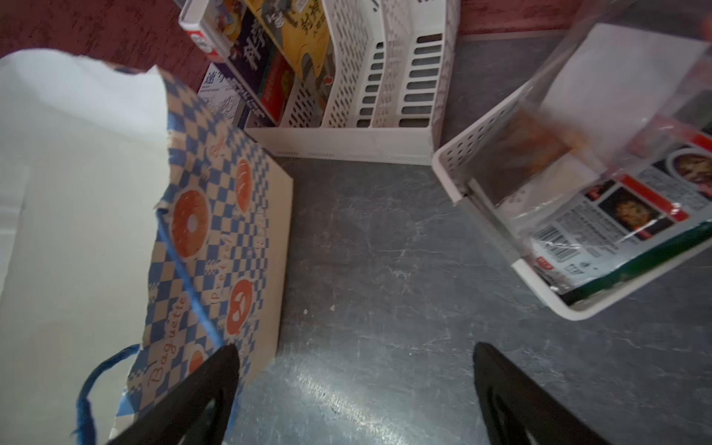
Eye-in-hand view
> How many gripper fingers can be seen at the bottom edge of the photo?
Two gripper fingers can be seen.
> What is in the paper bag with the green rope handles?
The bag's rope handles are blue, not green, and no contents can be made out inside it.
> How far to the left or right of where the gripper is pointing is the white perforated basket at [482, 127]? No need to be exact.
right by 6 in
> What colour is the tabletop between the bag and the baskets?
Dark grey
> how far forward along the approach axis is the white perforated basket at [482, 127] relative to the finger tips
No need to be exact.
10 in
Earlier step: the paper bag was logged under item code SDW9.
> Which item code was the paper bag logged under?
SDW9
